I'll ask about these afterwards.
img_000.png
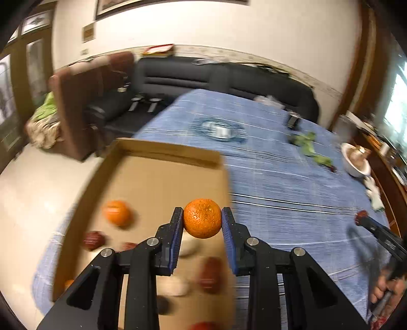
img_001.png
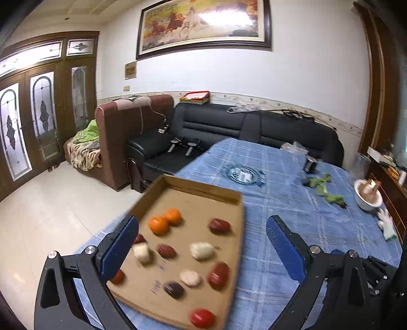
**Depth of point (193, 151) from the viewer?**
About 143.0 cm.

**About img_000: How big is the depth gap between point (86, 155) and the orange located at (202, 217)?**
About 116.9 cm.

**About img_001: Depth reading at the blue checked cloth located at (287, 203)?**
About 38.2 cm.

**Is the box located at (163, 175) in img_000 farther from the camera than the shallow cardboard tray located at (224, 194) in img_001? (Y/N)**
N.

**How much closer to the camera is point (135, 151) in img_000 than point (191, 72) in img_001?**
134.5 cm.

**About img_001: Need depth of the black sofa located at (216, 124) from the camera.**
About 148.6 cm.

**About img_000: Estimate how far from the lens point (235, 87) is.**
About 115.9 cm.

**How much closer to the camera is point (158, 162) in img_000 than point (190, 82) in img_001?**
140.8 cm.

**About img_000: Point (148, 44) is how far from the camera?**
About 122.9 cm.

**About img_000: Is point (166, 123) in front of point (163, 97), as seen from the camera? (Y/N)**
Y.

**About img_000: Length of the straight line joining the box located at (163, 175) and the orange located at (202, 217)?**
About 17.3 cm.

